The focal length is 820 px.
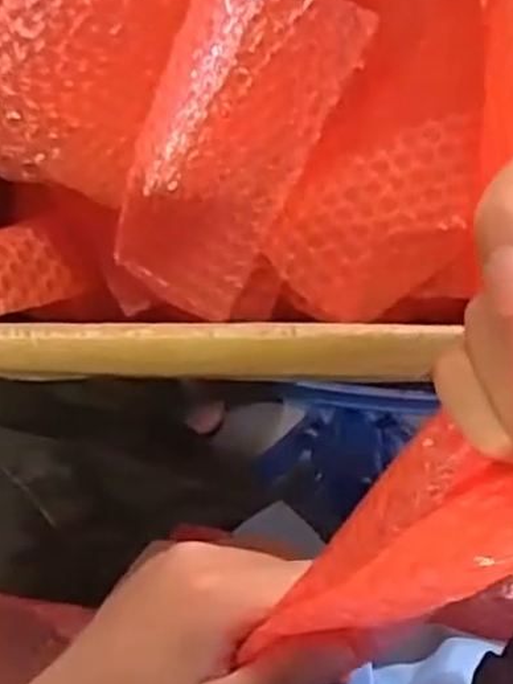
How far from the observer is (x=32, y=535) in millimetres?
495

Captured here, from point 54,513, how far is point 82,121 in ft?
0.739

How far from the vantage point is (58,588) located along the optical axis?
0.485 meters

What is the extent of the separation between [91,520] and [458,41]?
0.336 m

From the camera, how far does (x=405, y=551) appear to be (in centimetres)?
23.2

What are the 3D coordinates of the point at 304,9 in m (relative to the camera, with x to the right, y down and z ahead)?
(0.025, -0.157, 0.406)

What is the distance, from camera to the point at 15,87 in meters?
0.427

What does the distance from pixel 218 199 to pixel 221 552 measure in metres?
0.175

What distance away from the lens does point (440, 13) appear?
39.1 cm

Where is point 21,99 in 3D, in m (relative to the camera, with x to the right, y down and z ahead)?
(-0.110, -0.115, 0.429)

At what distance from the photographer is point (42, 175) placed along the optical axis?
43.5cm

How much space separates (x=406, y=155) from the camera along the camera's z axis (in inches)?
14.82

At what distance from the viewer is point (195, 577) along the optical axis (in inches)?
12.53

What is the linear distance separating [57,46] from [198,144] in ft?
0.276

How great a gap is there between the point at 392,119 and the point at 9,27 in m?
0.188

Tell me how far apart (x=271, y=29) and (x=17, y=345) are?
201mm

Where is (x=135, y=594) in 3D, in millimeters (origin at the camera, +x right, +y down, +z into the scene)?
(-48, 102, 332)

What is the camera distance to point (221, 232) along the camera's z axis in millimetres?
410
